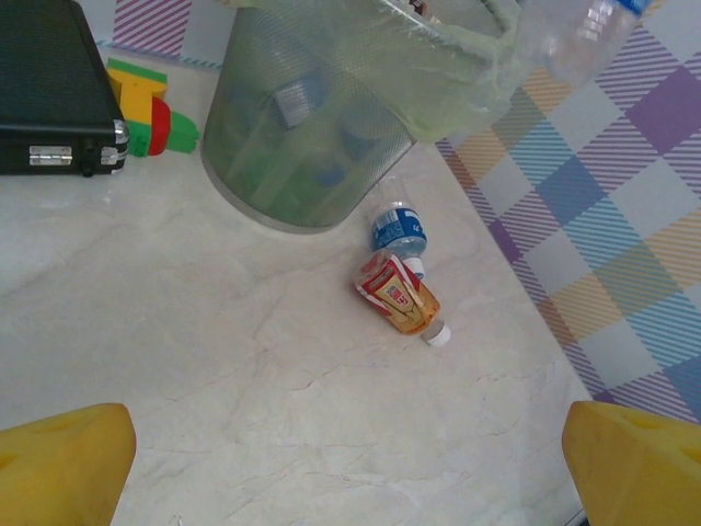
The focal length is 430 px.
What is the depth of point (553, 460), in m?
0.531
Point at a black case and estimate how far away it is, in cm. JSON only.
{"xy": [61, 121], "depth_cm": 36.9}
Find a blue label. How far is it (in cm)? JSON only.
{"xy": [398, 224], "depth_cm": 54.2}
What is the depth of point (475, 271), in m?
0.672
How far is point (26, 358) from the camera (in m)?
0.318
